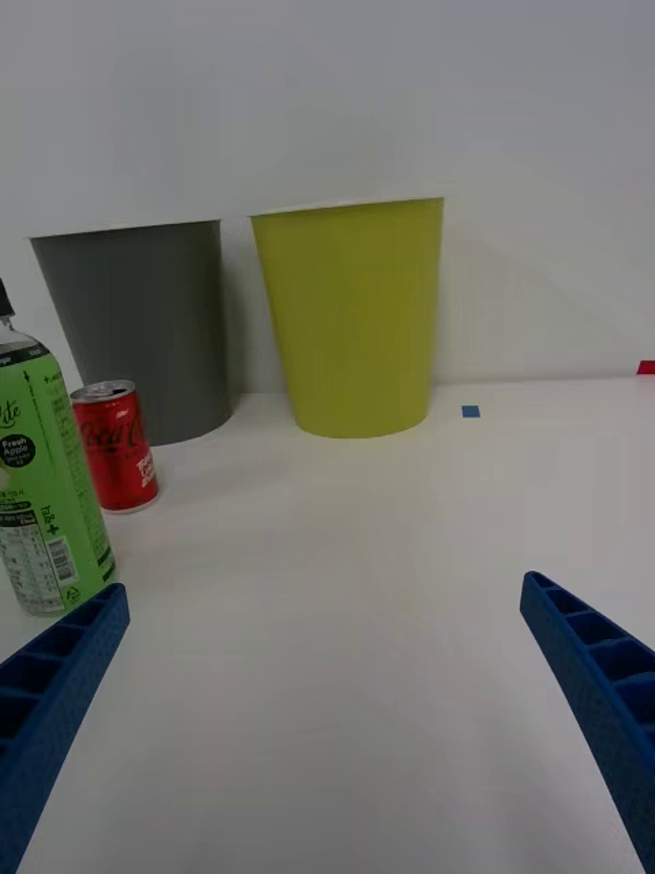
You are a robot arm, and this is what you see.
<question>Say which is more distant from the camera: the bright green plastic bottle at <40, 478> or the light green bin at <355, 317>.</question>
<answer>The light green bin</answer>
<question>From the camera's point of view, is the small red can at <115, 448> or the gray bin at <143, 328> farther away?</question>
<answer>The gray bin</answer>
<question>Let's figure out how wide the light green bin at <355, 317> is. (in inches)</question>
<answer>Approx. 6.7 inches</answer>
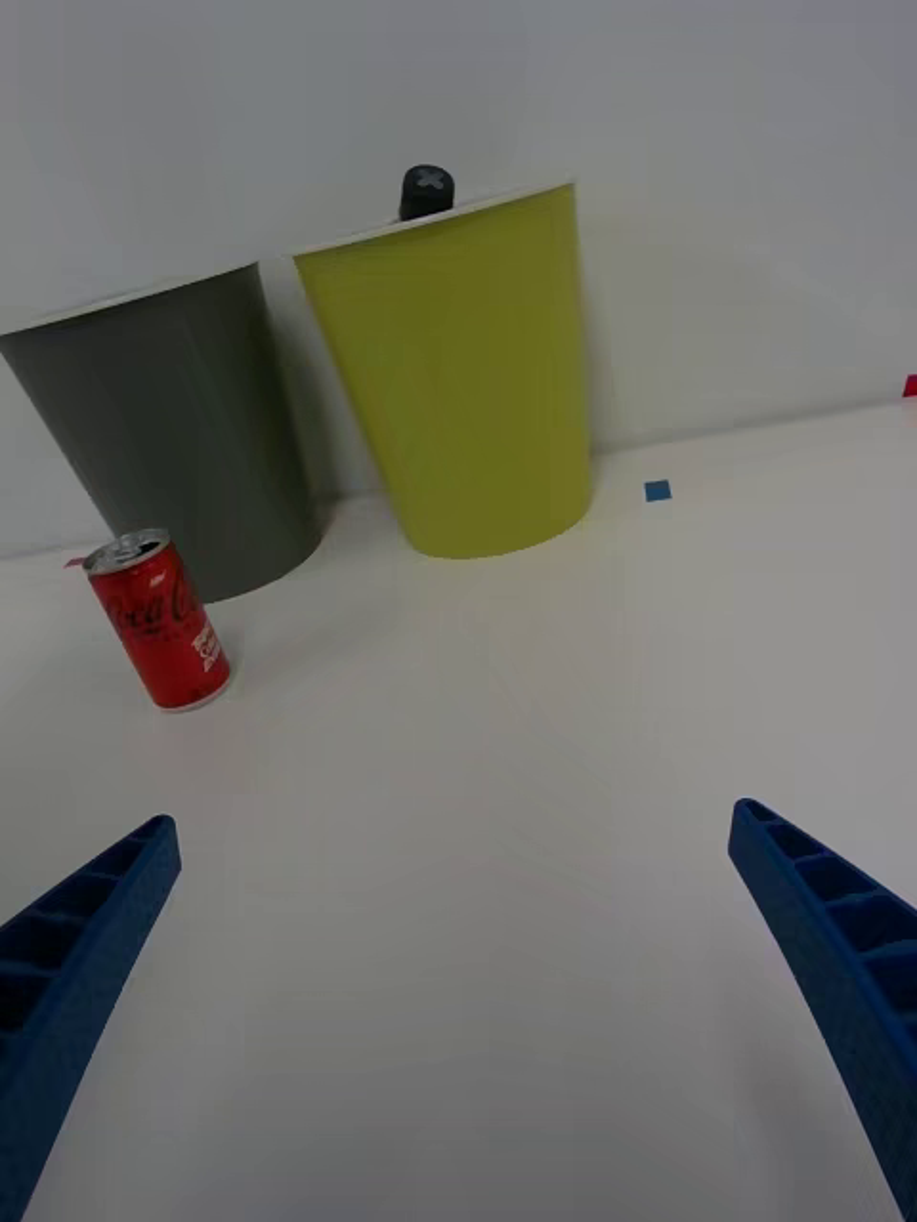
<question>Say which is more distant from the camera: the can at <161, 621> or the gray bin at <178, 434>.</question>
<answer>The gray bin</answer>
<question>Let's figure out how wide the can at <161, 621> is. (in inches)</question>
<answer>Approx. 2.0 inches</answer>
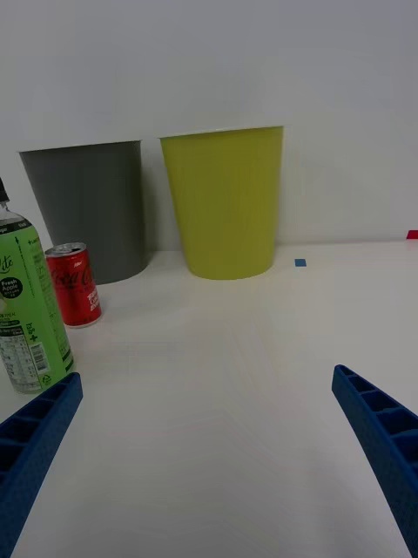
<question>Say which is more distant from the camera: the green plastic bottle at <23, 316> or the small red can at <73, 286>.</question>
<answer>The small red can</answer>
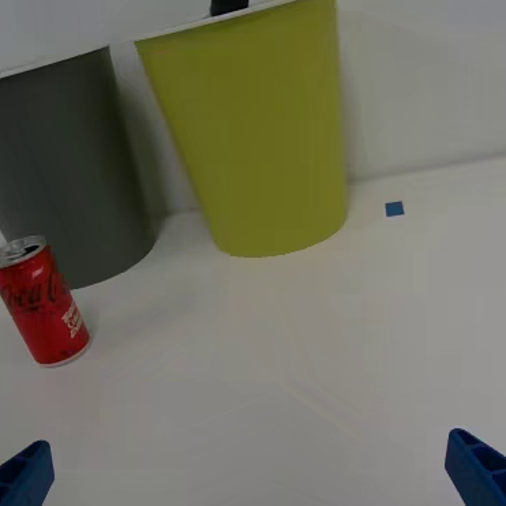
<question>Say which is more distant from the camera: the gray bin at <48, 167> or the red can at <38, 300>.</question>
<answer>The gray bin</answer>
